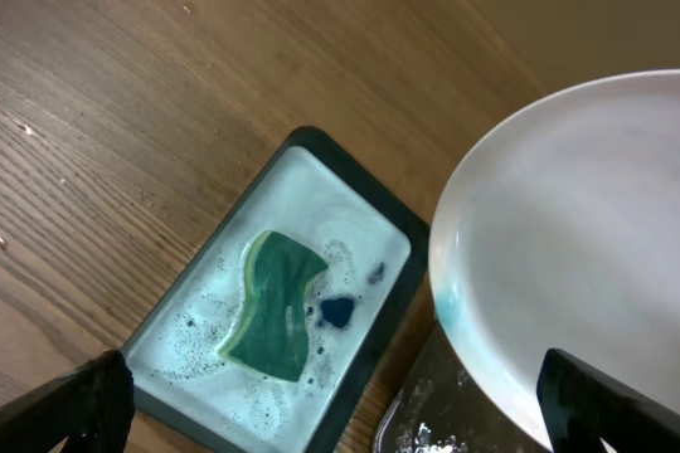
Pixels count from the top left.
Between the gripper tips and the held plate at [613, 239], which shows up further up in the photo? the held plate at [613, 239]
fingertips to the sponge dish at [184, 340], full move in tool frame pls 4.8 in left, 6.1 in down, 7.3 in forward
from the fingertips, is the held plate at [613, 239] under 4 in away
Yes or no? no
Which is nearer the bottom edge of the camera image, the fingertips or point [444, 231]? the fingertips
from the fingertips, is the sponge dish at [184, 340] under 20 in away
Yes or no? yes
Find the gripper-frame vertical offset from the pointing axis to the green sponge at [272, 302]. 5.7 in down
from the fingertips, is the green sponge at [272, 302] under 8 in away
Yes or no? no
